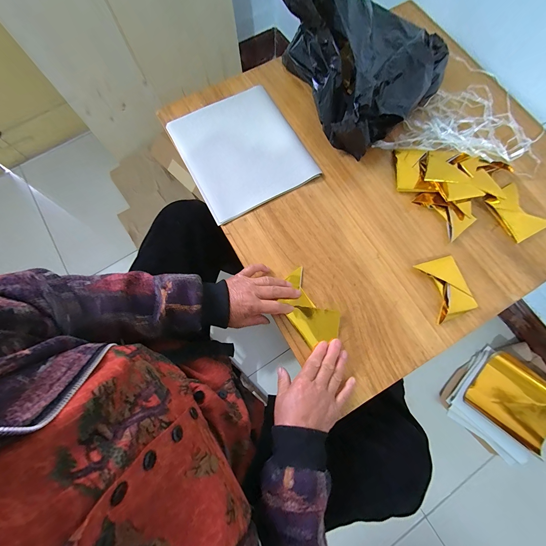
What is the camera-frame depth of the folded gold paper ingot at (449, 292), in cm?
43.0
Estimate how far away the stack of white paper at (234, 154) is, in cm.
50.4
